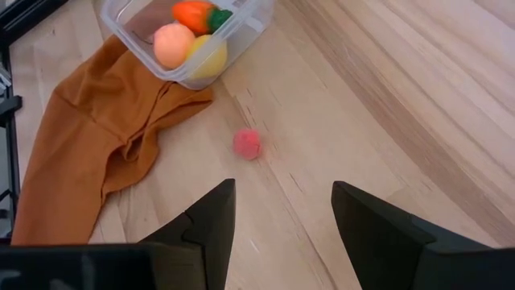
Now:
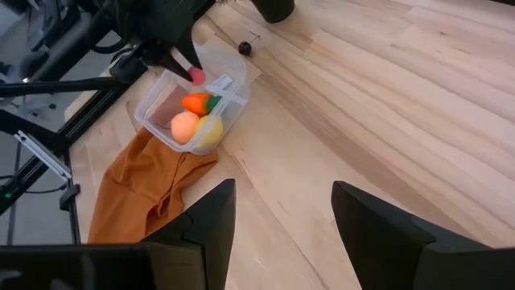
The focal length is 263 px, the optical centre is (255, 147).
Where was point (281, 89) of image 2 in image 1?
[315, 19]
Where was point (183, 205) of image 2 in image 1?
[158, 151]
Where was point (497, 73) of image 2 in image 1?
out of view
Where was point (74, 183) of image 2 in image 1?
[14, 93]
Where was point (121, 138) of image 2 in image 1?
[82, 44]
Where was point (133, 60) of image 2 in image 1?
out of view
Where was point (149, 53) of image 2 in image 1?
out of view
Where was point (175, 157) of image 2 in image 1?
[156, 85]
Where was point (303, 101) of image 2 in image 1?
[345, 41]
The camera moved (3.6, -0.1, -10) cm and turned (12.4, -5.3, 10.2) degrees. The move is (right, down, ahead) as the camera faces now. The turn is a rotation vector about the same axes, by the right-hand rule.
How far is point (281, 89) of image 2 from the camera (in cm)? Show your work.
Match in image 1: (315, 19)
Lens distortion: small
With the camera's turn undone = (315, 19) rotated by (-12.4, 5.3, -10.2) degrees = (318, 72)
Shift in x = 318 − 281 = 37 px
Pixels from centre = 318 − 255 = 63 px
Depth = (focal length × move right − pixels from centre × move ahead) / shift = (263 × 3.6 − 63 × (-10)) / 37 = (946.8 − (-630)) / 37 = 1576.8 / 37 = 42.6 cm
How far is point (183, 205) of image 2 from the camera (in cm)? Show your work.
Match in image 1: (158, 151)
Lens distortion: small
With the camera's turn undone = (158, 151) rotated by (-12.4, 5.3, -10.2) degrees = (189, 223)
Shift in y = 223 − 205 = 18 px
Pixels from centre = 223 − 147 = 76 px
Depth = (focal length × move down − pixels from centre × move ahead) / shift = (263 × (-0.1) − 76 × (-10)) / 18 = (-26.3 − (-760)) / 18 = 733.7 / 18 = 40.8 cm
